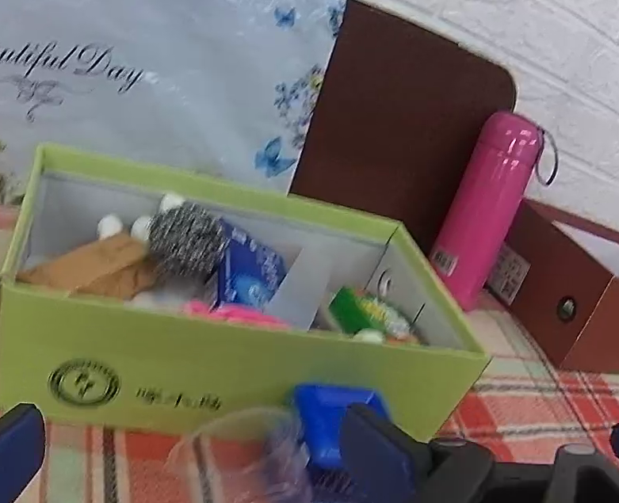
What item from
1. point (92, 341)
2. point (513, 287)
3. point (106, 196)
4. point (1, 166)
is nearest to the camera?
point (92, 341)

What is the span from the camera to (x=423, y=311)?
412mm

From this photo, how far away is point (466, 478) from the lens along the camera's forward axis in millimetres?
90

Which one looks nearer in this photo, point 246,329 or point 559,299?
point 246,329

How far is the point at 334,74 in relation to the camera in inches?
20.05

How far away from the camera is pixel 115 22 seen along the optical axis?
0.430 meters

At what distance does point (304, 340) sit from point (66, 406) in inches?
5.06

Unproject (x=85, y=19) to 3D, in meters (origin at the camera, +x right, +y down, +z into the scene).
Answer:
(-0.172, -0.188, 0.420)

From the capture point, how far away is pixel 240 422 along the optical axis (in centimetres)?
31.8

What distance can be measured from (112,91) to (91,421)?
284 mm

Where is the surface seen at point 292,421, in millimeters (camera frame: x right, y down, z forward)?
(-7, 87, 296)

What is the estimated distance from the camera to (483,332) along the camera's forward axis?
0.554 meters

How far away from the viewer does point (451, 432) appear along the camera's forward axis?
1.345 feet

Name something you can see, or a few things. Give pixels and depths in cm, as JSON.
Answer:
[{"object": "green box", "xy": [200, 356], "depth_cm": 28.1}, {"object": "pink bottle", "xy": [484, 198], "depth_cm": 55.0}, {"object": "steel scourer", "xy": [188, 234], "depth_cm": 32.6}, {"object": "open brown box", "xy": [609, 287], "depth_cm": 50.5}, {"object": "floral bag", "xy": [56, 49], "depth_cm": 42.4}, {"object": "blue packet", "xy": [251, 276], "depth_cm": 36.2}]

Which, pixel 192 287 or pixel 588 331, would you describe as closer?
pixel 192 287

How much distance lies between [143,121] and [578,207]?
0.545 metres

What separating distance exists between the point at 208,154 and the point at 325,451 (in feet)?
1.025

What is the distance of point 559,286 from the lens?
0.562 meters
